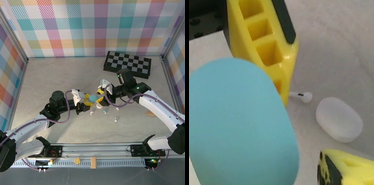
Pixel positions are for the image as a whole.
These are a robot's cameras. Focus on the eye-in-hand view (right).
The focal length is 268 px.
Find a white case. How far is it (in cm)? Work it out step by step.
Position in the image: (338, 119)
Edges: (319, 103), (358, 137)
Size in pixels = sqrt((358 - 319)^2 + (137 - 103)^2) = 52 px
True size: about 5.9 cm
Depth = focal length * true size / size in pixels = 268 * 5.9 / 52 = 30.4 cm
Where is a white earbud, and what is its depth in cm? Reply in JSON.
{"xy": [302, 97], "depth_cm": 36.2}
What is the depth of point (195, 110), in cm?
9.7
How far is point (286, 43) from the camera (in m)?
0.122
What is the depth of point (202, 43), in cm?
43.9
